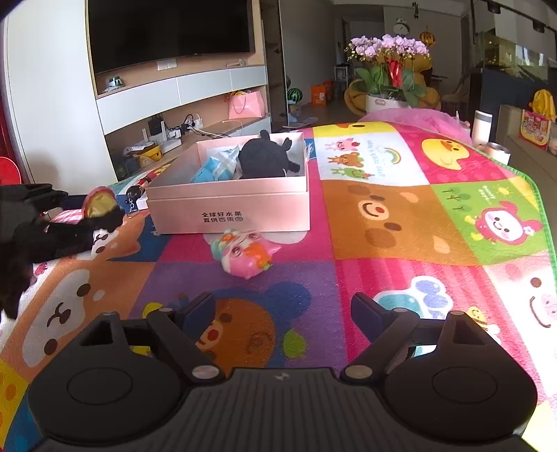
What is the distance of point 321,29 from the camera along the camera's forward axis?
3638 mm

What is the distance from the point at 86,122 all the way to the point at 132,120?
0.978 feet

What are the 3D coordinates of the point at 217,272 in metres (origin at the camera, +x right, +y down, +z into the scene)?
(-0.067, 0.039, 0.257)

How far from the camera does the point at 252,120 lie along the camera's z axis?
2.146 m

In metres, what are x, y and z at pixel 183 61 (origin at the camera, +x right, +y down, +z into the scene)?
(-0.703, -1.231, 1.445)

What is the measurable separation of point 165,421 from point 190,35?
2.041 meters

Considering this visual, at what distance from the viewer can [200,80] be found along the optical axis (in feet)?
4.838

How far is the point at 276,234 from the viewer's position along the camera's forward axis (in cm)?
30.1

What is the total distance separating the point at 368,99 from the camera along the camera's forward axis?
1099 millimetres

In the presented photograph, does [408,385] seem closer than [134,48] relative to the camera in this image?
Yes

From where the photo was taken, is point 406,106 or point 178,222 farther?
point 406,106

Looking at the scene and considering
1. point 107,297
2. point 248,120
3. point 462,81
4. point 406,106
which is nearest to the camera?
point 107,297

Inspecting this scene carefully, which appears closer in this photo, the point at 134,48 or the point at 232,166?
the point at 232,166

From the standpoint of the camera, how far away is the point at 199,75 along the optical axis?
1.452 meters

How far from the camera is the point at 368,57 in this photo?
0.952 m

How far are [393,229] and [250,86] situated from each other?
2.177 m

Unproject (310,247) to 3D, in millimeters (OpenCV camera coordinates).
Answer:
(30, 14, 278)

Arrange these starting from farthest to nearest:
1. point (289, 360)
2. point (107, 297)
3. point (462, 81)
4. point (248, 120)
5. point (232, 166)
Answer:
point (462, 81)
point (248, 120)
point (232, 166)
point (107, 297)
point (289, 360)

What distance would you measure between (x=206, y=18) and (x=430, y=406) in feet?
7.297

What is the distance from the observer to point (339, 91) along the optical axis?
458.7cm

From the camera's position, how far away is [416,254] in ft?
0.864

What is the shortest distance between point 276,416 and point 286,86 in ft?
9.633

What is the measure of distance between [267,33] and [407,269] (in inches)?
106.12
